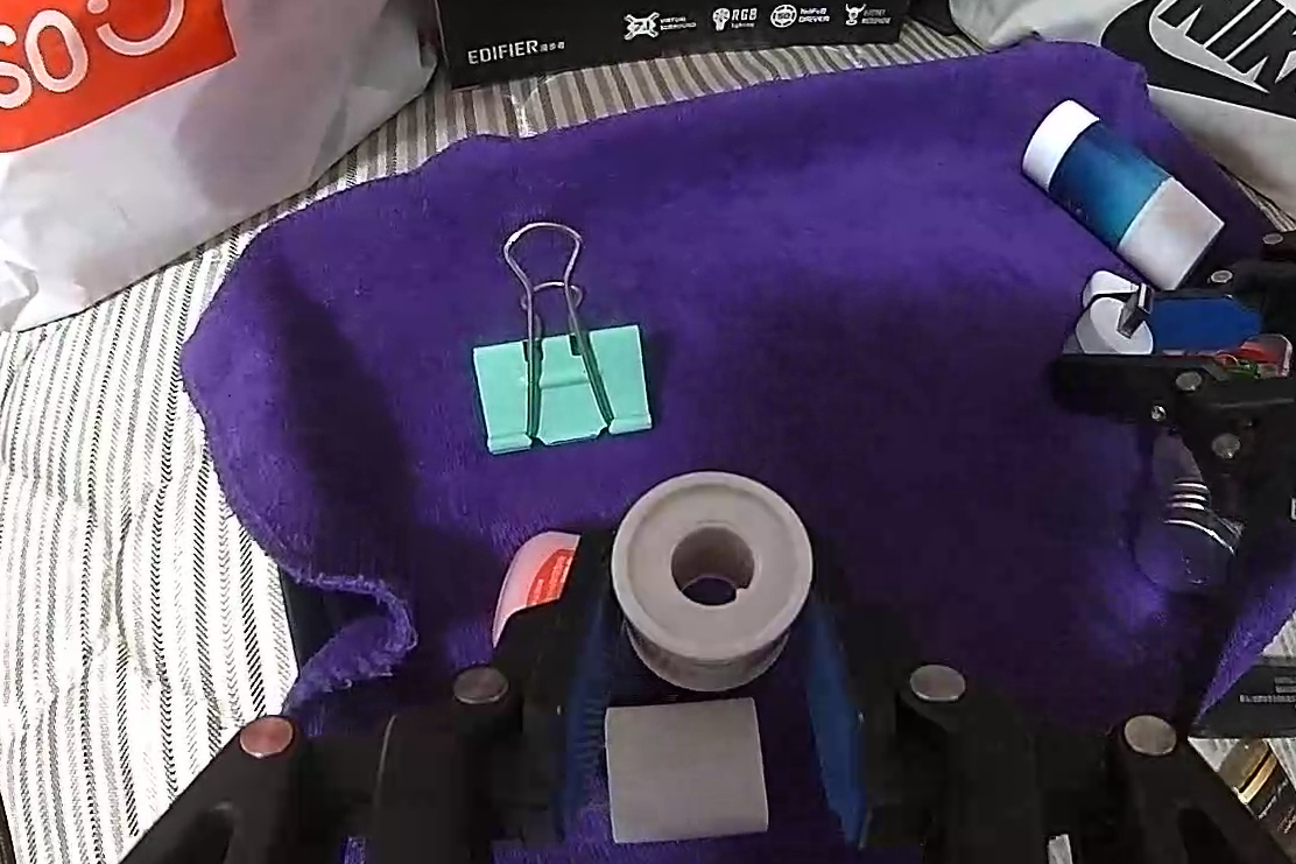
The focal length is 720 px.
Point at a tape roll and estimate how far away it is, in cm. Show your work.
Pixel: (712, 560)
Opposite edges: (617, 533), (792, 623)
Span in pixels = √((792 - 617)² + (623 - 533)²) = 197 px
Real span ≈ 2.8 cm
Distance = focal length · real span / span in pixels = 720 · 2.8 / 197 = 10.2 cm
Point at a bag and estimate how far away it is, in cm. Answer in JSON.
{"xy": [194, 61], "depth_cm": 14.5}
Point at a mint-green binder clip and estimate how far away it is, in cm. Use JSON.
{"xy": [576, 386], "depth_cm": 17.3}
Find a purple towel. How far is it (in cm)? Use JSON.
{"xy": [847, 281], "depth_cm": 21.4}
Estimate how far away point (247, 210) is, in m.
0.210
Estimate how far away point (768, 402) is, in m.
0.188
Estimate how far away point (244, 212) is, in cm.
20.9
